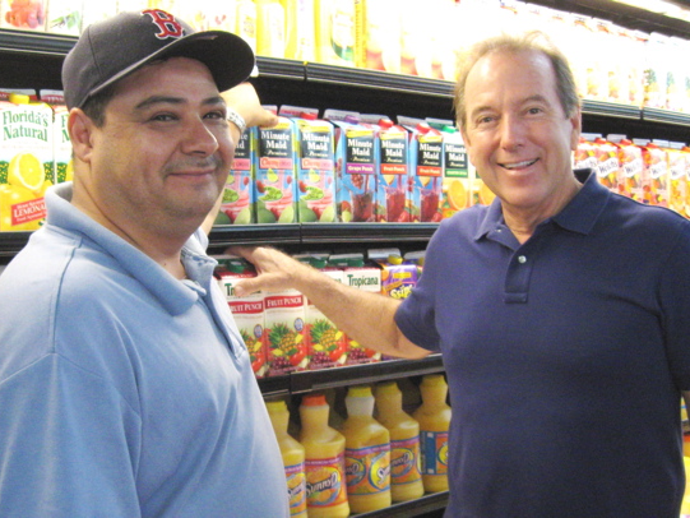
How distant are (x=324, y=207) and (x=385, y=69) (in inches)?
21.2

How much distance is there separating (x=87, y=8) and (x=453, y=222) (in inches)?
45.9

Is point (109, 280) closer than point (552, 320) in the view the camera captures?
Yes

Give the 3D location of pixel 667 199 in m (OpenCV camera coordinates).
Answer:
(1.54, -0.28, 2.93)

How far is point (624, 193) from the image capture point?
110 inches

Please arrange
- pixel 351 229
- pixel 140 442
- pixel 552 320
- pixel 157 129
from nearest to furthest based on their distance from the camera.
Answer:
pixel 140 442, pixel 157 129, pixel 552 320, pixel 351 229

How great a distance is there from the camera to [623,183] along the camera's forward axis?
280 centimetres

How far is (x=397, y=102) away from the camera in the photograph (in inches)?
105

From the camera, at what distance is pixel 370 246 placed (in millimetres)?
2536

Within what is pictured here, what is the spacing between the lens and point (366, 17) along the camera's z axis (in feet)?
6.93

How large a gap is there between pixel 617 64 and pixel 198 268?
231 centimetres

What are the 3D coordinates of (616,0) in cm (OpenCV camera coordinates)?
(126, -120, 286)

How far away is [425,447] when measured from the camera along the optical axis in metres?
2.29

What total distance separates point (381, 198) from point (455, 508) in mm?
1048

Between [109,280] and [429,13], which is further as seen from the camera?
[429,13]

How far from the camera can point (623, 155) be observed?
281 cm

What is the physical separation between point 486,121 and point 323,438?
3.81ft

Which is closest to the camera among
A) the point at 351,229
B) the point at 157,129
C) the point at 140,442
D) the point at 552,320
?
the point at 140,442

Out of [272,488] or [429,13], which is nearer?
[272,488]

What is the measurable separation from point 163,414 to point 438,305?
0.90m

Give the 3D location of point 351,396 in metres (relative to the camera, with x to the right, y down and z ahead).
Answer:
(0.02, 0.49, 2.18)

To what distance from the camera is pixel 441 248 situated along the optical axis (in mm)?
1717

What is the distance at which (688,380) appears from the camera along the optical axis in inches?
53.7
